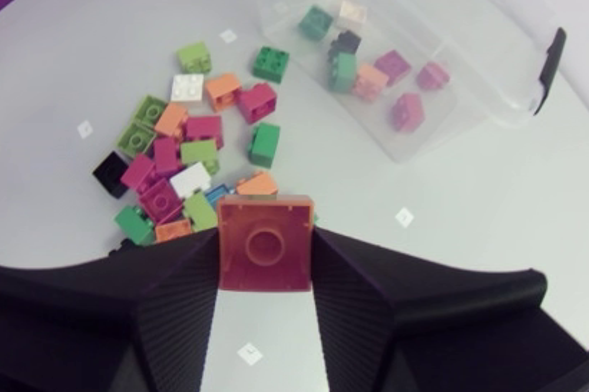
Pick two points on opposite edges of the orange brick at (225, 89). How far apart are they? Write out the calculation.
Physical size ≈ 3.3 cm
Opposite edges: (209, 98), (240, 83)
Size in the image = √((240 - 209)² + (98 - 83)²) = 34 px
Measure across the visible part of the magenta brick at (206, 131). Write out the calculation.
Physical size ≈ 3.3 cm
Opposite edges: (185, 133), (221, 131)
Size in the image = √((221 - 185)² + (133 - 131)²) = 36 px
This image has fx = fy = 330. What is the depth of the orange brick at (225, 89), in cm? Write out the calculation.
Depth = focal length × physical size / size in the image = 330 × 3.3 / 34 = 32.0 cm
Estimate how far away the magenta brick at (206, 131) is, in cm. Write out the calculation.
Depth = focal length × physical size / size in the image = 330 × 3.3 / 36 = 30.2 cm
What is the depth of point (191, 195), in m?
0.269
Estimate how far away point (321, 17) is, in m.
0.259
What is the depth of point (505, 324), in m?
0.037
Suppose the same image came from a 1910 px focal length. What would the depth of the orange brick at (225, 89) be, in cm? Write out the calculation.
Depth = focal length × physical size / size in the image = 1910 × 3.3 / 34 = 185.4 cm
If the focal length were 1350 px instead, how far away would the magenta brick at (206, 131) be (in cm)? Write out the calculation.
Depth = focal length × physical size / size in the image = 1350 × 3.3 / 36 = 123.8 cm
